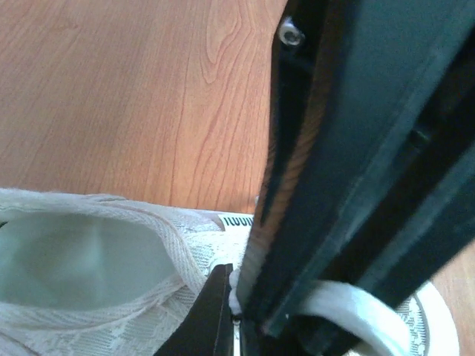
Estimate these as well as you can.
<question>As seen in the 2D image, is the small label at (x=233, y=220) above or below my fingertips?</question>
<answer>above</answer>
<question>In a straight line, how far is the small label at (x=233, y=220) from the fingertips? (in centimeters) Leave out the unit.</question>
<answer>3.4</answer>
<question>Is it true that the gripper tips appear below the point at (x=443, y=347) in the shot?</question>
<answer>no</answer>
